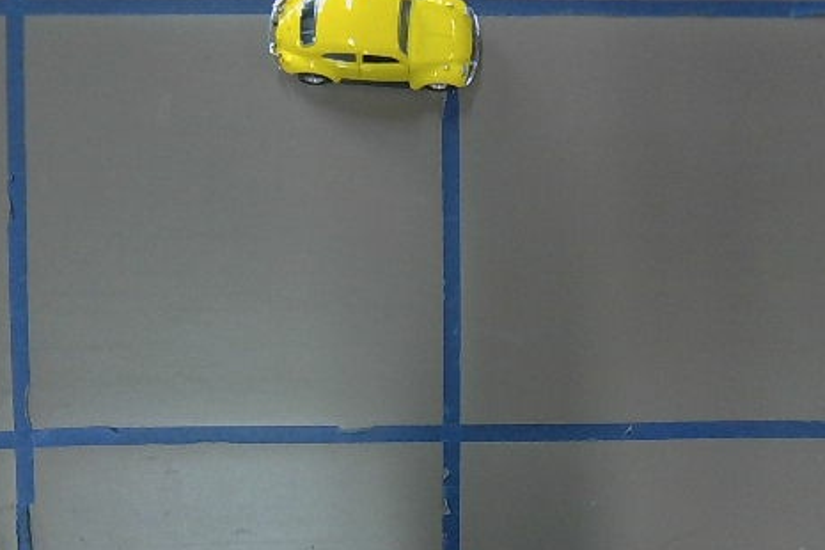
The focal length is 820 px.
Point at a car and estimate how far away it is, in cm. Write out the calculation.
Location: (357, 34)
Opposite edges: (268, 31), (479, 42)
Apparent size = sqrt((479 - 268)^2 + (42 - 31)^2) = 211 px
Physical size: about 11.4 cm
Distance = focal length * physical size / apparent size = 820 * 11.4 / 211 = 44.3 cm
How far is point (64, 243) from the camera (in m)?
0.46
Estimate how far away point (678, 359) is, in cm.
47.0
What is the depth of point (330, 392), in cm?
46.5
